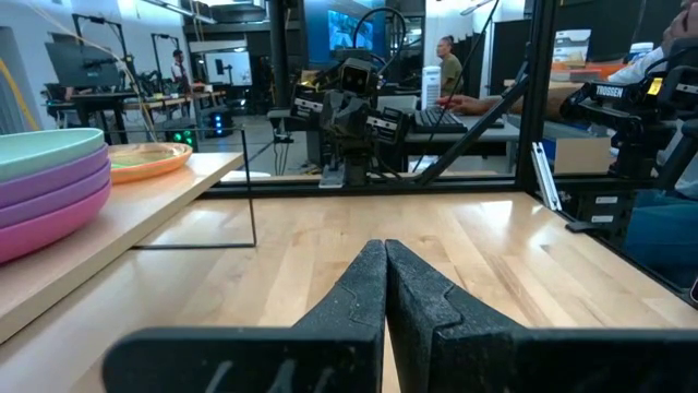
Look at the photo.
1. What's the range from the camera to point (364, 211)?
A) 0.670 meters B) 0.955 meters
A) 0.670 meters
2. how far point (40, 341) from point (48, 50)
A) 4.261 meters B) 2.580 meters
A) 4.261 meters
3. Of the two, point (400, 344) and point (48, 50), which one is farther back?
A) point (400, 344) B) point (48, 50)
B) point (48, 50)
4. Which is at a greater distance from the camera, point (486, 74) or point (447, 130)?
A) point (486, 74) B) point (447, 130)
A) point (486, 74)
5. Which of these is closer to the viewer: point (168, 62) or point (40, 341)?
A) point (40, 341) B) point (168, 62)
A) point (40, 341)
6. Distance between point (400, 344) and point (447, 130) please
A) 2.008 meters B) 0.569 meters C) 0.866 meters D) 1.319 meters
C) 0.866 meters
